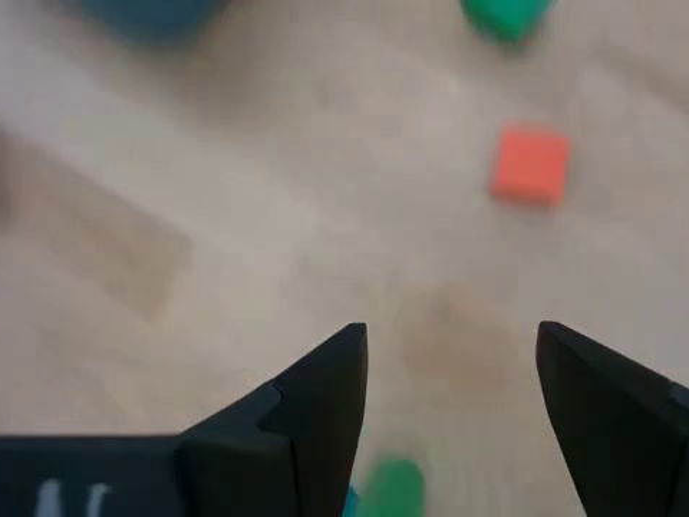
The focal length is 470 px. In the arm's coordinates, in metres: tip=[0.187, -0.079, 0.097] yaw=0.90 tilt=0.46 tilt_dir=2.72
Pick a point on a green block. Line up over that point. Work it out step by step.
Green block: at (507, 28)
Spot straight below the gripper: (455, 319)
Offset right in the image ~ 0.026 m
Offset up in the image ~ 0.137 m
Image right, in the arm's axes = (cos(yaw), sin(yaw)) = (cos(0.90), sin(0.90)) = (0.622, 0.783)
Image up, in the arm's axes = (-sin(yaw), cos(yaw)) = (-0.783, 0.622)
Move = offset right * image right + offset up * image up = 0.026 * (0.622, 0.783) + 0.137 * (-0.783, 0.622) = (-0.091, 0.106) m
Target = tip + move = (0.187, -0.079) + (-0.091, 0.106) = (0.096, 0.027) m
Length of the move = sqrt((-0.091)**2 + 0.106**2) = 0.140 m
Lined up before moving (within 0.02 m)? 0.140 >= 0.02, so no
